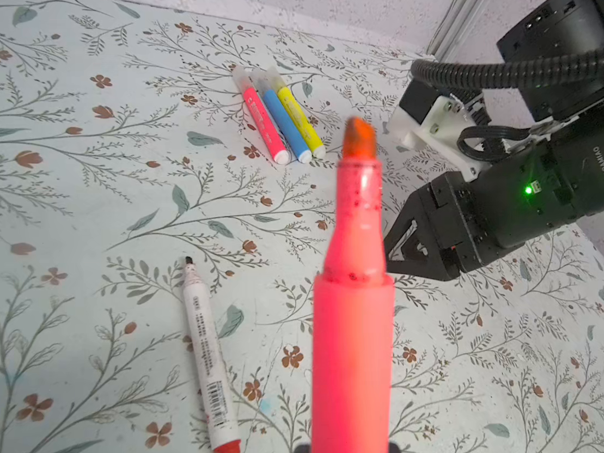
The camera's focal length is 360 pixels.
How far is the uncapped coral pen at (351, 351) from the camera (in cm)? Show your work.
True size ≈ 1.5 cm
Edges: (312, 351), (393, 352)
Apparent size = sqrt((393 - 312)^2 + (352 - 351)^2) = 81 px
Distance from the camera = focal length * true size / apparent size = 360 * 1.5 / 81 = 6.7 cm
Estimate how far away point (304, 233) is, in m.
0.339
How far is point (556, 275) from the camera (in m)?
0.484
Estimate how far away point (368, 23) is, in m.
0.656
